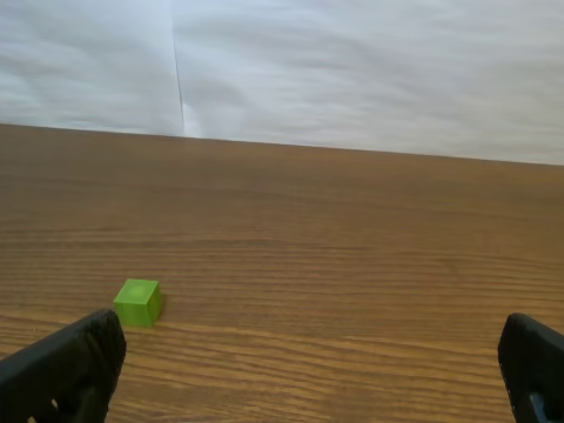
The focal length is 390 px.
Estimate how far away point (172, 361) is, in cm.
28.4
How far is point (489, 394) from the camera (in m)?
0.28
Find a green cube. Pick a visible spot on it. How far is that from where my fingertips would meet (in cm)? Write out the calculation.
Where the fingertips would meet: at (310, 333), depth ~ 9.9 cm
Green cube: at (138, 301), depth ~ 30.1 cm
Ahead = object depth - fingertip depth = 30.1 - 9.9 = 20.2 cm
Right of the fingertips ~ -13.5 cm
Down from the fingertips ~ 3.7 cm
Distance = sqrt(ahead**2 + right**2 + down**2) = sqrt(20.2**2 + (-13.5)**2 + 3.7**2) = 24.6 cm
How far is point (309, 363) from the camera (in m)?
0.29
